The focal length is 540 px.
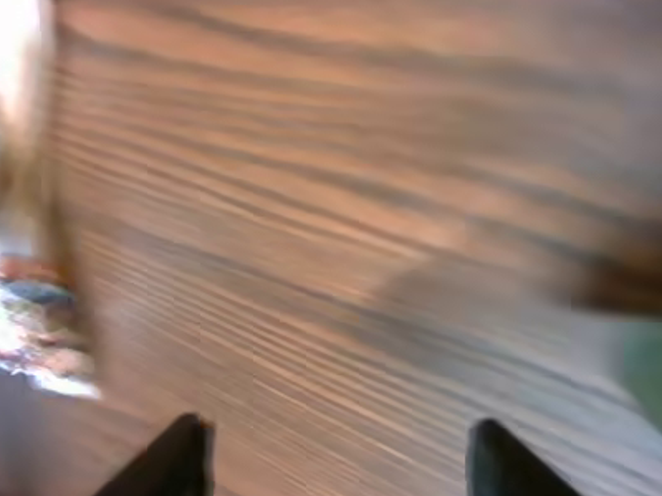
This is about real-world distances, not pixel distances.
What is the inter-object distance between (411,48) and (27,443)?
14.22 inches

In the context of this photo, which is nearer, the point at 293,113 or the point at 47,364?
the point at 293,113

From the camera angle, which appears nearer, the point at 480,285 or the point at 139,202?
the point at 480,285

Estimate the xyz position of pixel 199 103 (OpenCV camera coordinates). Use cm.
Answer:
(-3.7, -4.1, 15.4)

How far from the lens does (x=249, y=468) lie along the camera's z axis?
20.3 centimetres

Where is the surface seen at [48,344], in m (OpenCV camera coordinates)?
(-0.119, 0.041, 0.232)

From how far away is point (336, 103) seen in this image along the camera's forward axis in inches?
4.99

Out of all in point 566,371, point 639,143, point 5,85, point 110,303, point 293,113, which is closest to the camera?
point 639,143

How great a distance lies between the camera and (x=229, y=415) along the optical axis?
0.199 m

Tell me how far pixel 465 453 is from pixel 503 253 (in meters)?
0.058

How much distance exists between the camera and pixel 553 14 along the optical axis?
9.3cm

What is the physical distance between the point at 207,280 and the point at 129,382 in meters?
0.089

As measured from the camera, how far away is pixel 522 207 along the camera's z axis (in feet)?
0.354

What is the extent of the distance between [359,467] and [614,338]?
0.091m

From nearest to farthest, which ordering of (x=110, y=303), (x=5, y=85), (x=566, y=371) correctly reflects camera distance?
(x=566, y=371)
(x=5, y=85)
(x=110, y=303)

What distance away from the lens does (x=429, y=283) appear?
12.8 centimetres

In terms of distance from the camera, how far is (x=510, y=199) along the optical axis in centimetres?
10.9

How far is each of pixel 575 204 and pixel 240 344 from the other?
0.118m

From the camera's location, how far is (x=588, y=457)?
0.385 ft

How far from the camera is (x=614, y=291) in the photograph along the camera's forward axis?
0.102m

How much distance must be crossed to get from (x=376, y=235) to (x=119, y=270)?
0.122 metres

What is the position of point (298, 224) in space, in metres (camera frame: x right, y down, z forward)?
(-0.009, -0.007, 0.147)

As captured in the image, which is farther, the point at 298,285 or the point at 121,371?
the point at 121,371
